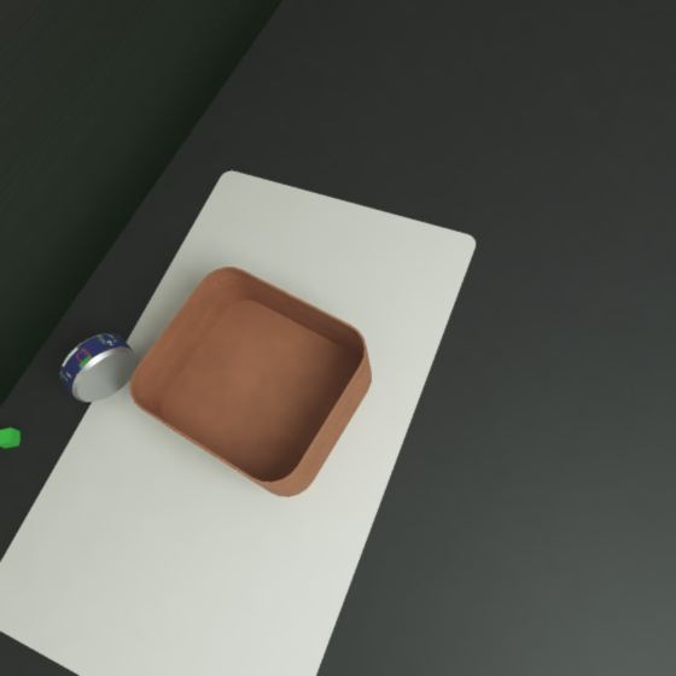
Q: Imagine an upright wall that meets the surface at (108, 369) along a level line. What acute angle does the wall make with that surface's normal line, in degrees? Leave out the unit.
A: 90
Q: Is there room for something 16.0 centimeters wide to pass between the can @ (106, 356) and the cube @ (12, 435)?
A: no
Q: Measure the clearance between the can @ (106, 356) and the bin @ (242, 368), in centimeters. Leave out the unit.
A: 4.2
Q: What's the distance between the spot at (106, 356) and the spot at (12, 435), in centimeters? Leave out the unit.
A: 17.2
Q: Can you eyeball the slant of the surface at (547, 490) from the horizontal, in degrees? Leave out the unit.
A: 0
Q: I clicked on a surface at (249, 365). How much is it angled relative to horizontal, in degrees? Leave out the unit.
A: 0
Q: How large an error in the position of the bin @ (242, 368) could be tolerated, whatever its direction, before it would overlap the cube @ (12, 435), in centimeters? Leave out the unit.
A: 18.3
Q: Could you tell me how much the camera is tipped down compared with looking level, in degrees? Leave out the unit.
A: 66
